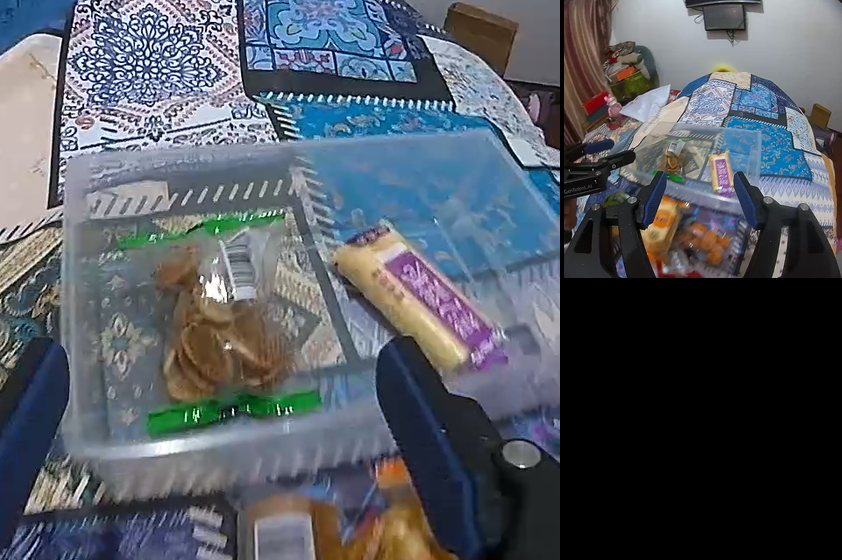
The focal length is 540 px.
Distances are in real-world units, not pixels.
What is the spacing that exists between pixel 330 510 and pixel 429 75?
49.8 centimetres

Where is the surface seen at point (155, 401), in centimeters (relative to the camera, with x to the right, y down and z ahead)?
(-6.0, 6.1, 25.8)

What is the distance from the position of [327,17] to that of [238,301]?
43.4 centimetres

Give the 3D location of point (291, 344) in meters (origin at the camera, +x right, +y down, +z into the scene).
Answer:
(0.006, 0.035, 0.292)

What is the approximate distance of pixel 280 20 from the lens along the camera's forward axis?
1.709 ft

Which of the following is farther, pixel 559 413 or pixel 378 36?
pixel 378 36

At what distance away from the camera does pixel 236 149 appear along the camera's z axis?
0.359 metres

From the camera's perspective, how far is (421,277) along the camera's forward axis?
0.300m

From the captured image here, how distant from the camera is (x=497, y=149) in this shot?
0.307 m

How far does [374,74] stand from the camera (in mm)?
533

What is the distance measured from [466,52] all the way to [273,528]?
24.59 inches

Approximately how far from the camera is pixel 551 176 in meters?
0.456

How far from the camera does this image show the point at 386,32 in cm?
56.3

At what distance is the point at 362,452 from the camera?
243 mm

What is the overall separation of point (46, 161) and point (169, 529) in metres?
0.284

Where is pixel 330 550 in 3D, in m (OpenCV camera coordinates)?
(0.021, 0.103, 0.185)

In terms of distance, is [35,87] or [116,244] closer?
[116,244]

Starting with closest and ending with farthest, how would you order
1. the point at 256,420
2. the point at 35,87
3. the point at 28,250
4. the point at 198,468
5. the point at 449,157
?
1. the point at 198,468
2. the point at 256,420
3. the point at 28,250
4. the point at 449,157
5. the point at 35,87

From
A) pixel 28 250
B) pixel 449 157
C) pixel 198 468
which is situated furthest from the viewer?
pixel 449 157

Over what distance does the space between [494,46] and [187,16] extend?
3.593ft

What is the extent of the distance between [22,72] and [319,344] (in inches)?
13.29

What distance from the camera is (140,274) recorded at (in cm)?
30.7
